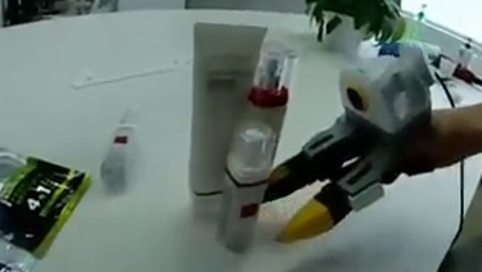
Q1. Determine the physical width of the small bottle at [255, 144]. Report lengths in centimeters.
A1. 3.2 cm

Q2. Could you estimate how far the small bottle at [255, 144] is from the camera? Report lengths in centimeters.
A2. 23.5 cm

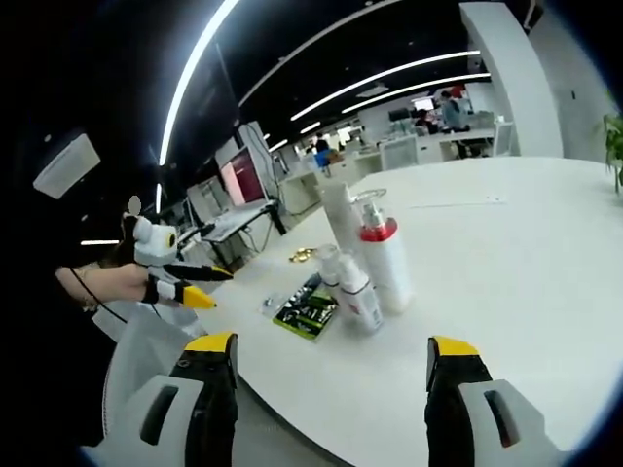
Q3. Determine the physical width of the shorter bottle at [355, 284]. Report lengths in centimeters.
A3. 3.4 cm

Q4. Could you estimate how far the tall bottle at [384, 253] is from the camera? Report lengths in centimeters.
A4. 22.0 cm

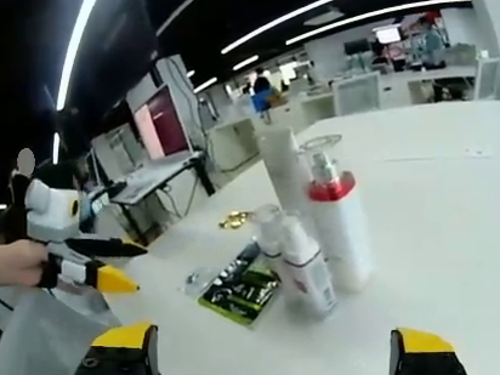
Q5. Could you estimate how far the small bottle at [302, 255] is from the camera? Report lengths in centimeters.
A5. 21.4 cm

